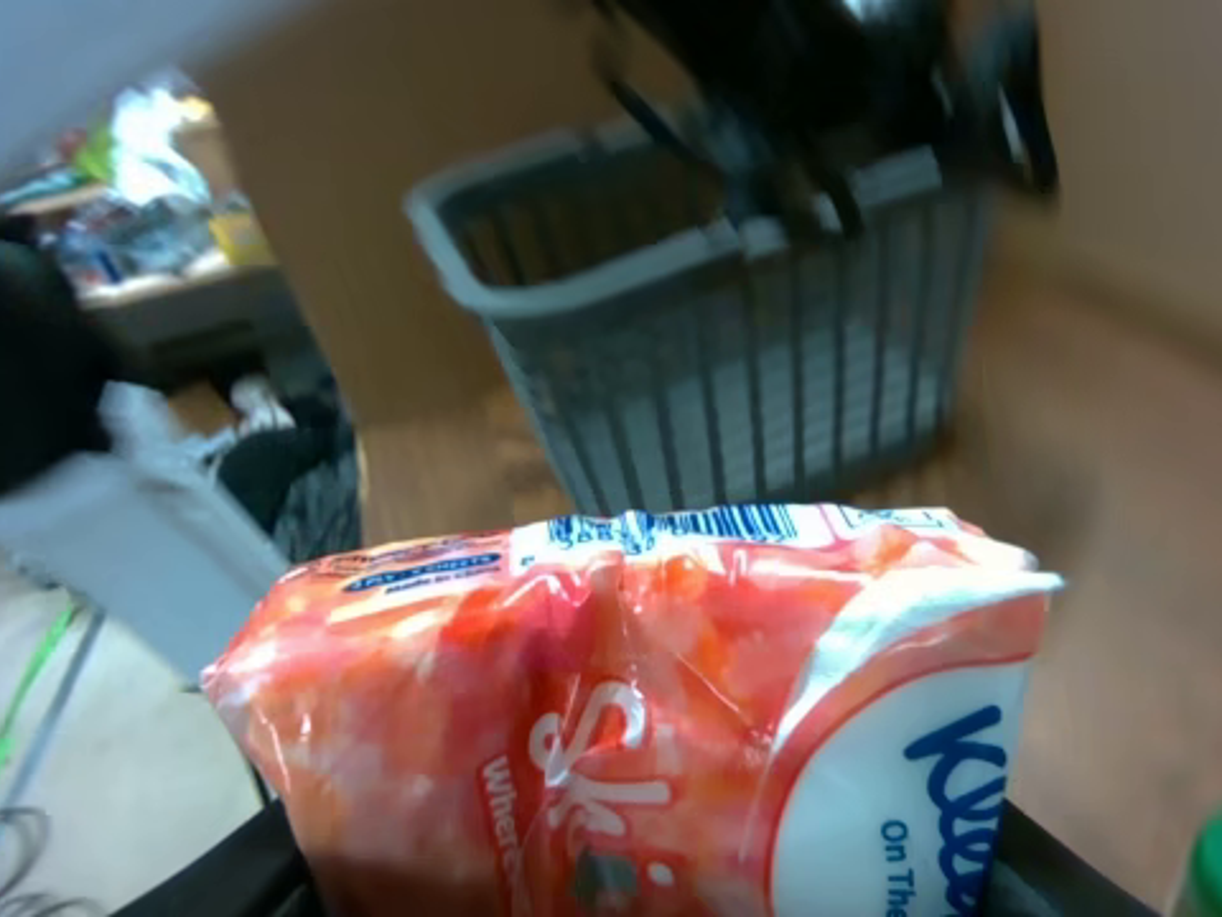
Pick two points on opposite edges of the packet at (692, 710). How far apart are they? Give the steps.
True size ≈ 6.3 cm
Edge pixels: (217, 710), (1019, 710)
Size in the image = 1019 − 217 = 802 px
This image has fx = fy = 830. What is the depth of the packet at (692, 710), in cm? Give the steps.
Distance = focal length × true size / size in the image = 830 × 6.3 / 802 = 6.5 cm
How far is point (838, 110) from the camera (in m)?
0.30
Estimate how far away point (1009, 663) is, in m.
0.06
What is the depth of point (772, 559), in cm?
7.2
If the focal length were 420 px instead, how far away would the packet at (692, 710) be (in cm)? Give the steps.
Distance = focal length × true size / size in the image = 420 × 6.3 / 802 = 3.3 cm
